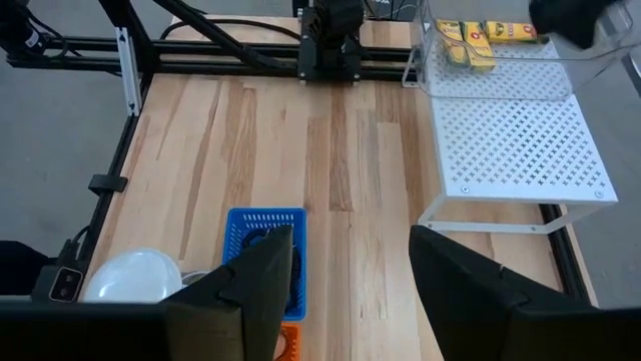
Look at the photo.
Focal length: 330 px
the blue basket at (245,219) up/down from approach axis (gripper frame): 16.8 cm down.
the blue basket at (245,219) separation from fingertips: 40.5 cm.
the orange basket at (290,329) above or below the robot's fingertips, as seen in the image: Below.
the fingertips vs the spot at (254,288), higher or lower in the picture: Higher.
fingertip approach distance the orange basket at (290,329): 22.8 cm.
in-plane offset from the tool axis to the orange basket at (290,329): 5.1 cm left, 26.6 cm down.
